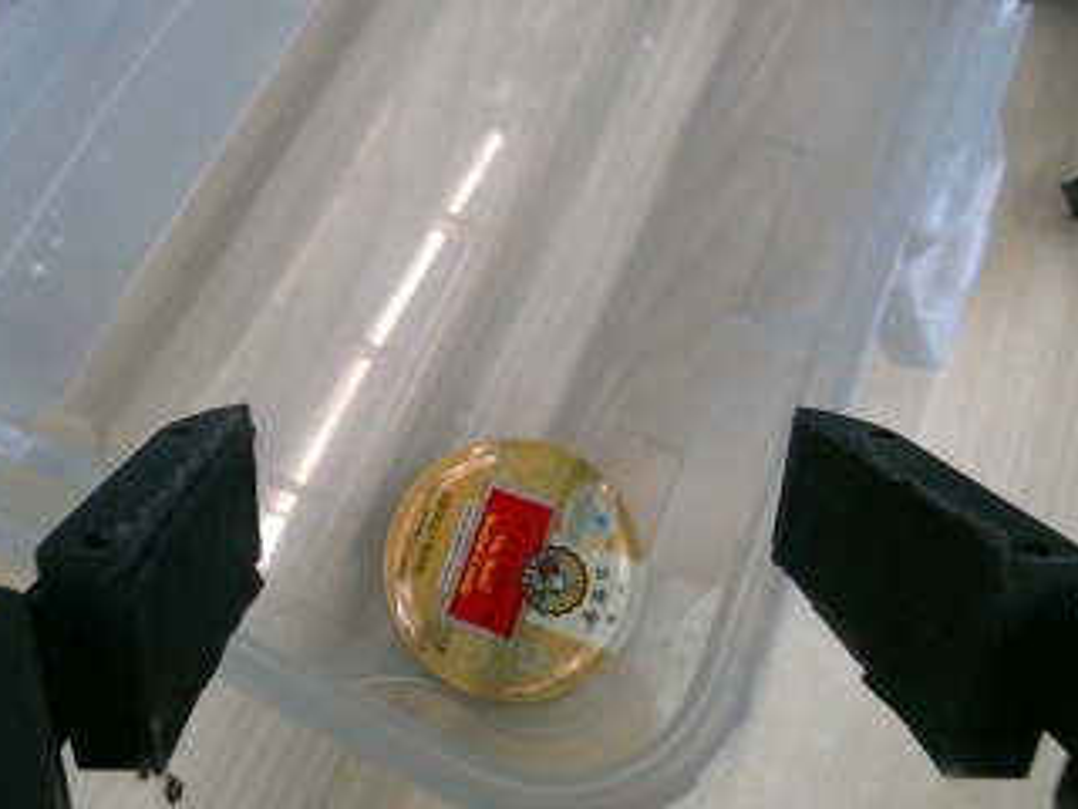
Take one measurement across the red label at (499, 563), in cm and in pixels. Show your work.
True span ≈ 3.6 cm
Opposite edges: (479, 624), (522, 497)
Apparent span = sqrt((522 - 479)^2 + (624 - 497)^2) = 134 px
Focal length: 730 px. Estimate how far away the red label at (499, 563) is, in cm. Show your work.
Distance = focal length * true span / apparent span = 730 * 3.6 / 134 = 19.6 cm
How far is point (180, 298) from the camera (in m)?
0.25
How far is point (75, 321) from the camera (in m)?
0.25
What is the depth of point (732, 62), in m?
0.27
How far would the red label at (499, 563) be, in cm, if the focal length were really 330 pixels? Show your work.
Distance = focal length * true span / apparent span = 330 * 3.6 / 134 = 8.9 cm
